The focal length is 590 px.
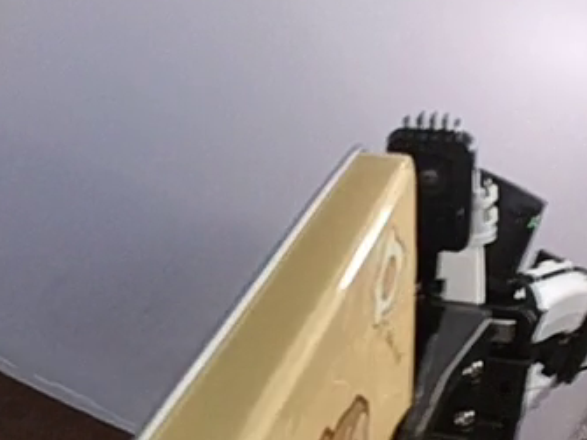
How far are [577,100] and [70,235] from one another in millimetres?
698

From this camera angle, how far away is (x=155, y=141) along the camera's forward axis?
750 millimetres

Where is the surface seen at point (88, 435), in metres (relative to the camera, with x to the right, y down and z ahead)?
(-0.268, 0.278, 0.700)

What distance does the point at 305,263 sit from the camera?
10.9 cm

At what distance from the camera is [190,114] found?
74.0 centimetres

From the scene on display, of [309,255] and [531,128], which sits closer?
[309,255]

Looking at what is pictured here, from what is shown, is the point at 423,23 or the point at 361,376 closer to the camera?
the point at 361,376

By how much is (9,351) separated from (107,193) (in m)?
0.303

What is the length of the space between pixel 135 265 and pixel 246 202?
0.176 metres

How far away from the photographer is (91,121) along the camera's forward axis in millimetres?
754

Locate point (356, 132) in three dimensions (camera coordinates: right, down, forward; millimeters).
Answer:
(78, -108, 723)

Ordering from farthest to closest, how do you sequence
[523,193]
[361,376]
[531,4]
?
[531,4], [523,193], [361,376]

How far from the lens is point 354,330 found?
11.3 centimetres

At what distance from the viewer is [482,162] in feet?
2.340

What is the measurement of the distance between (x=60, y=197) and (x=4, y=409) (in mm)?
298

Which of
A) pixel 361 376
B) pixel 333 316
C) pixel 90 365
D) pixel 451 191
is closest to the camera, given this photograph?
pixel 333 316

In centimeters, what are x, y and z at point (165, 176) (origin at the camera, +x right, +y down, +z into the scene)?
(-16.6, -5.8, 75.4)

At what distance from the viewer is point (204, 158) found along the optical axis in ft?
2.449

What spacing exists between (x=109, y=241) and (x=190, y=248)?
11.5 cm

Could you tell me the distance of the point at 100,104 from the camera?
750 millimetres

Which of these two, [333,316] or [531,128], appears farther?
[531,128]

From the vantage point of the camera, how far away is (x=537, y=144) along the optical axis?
70.2cm

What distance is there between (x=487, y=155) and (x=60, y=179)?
566 mm
